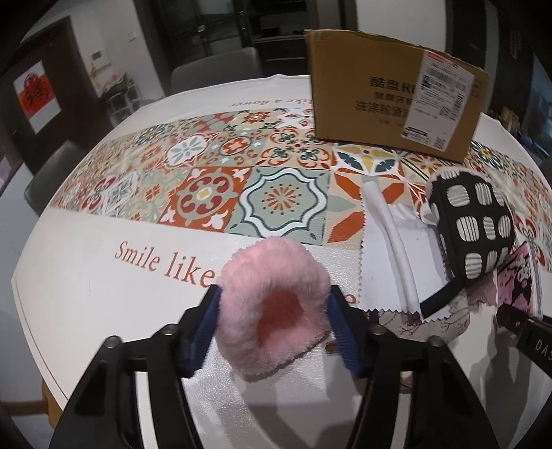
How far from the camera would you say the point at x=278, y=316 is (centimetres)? 12.0 centimetres
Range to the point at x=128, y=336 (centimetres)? 14.6 centimetres
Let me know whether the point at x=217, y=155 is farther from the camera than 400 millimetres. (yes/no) No
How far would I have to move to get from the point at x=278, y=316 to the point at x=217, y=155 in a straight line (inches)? 9.4 inches
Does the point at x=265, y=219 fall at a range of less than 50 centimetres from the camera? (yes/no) Yes
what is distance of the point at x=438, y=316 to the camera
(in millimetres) 100 millimetres
